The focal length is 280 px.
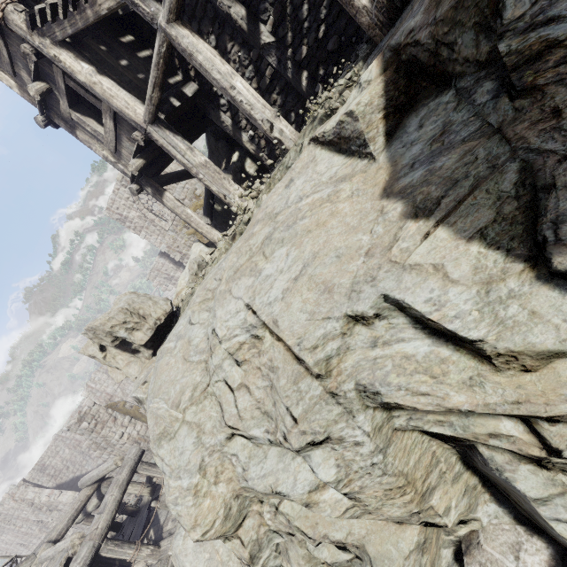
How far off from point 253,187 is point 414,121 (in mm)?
3753

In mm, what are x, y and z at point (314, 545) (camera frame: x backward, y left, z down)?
(-4160, -449, 3842)

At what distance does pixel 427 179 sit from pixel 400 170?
37 cm

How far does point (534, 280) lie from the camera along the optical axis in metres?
2.18

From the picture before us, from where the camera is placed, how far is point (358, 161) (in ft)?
11.8

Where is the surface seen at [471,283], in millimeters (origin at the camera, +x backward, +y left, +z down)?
(-2244, -1490, -4)

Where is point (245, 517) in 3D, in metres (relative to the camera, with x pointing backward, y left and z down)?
(-4.88, 0.65, 4.03)

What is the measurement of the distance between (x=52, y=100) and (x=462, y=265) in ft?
34.1

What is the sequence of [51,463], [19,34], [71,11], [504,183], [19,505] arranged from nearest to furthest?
[504,183] → [71,11] → [19,34] → [19,505] → [51,463]

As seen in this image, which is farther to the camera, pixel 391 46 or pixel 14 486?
pixel 14 486

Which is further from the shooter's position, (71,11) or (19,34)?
(19,34)

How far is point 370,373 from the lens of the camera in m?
2.80

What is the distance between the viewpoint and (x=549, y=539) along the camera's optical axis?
9.85 feet

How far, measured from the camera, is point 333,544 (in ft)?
13.0

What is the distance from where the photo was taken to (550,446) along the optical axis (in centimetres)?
221

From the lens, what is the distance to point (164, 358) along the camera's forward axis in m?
6.17

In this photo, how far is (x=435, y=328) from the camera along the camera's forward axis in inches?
95.2

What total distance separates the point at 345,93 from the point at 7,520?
38325 mm

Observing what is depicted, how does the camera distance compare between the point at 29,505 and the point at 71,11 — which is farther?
the point at 29,505

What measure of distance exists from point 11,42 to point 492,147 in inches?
405

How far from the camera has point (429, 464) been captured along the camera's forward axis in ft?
10.6

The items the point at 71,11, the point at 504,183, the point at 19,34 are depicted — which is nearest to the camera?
the point at 504,183

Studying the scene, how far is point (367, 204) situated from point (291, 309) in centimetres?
150
